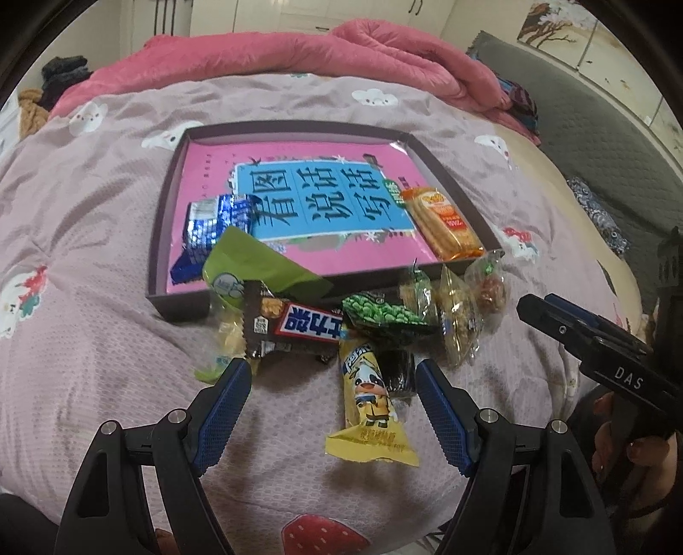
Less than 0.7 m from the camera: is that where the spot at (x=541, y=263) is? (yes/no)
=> Yes
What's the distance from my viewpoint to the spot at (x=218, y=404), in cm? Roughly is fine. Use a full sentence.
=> The spot at (x=218, y=404) is at a depth of 8 cm.
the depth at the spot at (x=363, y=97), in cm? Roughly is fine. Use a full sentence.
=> The spot at (x=363, y=97) is at a depth of 41 cm.
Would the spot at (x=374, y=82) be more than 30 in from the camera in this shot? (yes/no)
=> No
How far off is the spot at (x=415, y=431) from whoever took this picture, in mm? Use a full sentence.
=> The spot at (x=415, y=431) has a depth from the camera of 149 mm.
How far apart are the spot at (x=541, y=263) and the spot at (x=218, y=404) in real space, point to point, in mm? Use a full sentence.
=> A straight line from the spot at (x=541, y=263) to the spot at (x=218, y=404) would be 394 mm long.
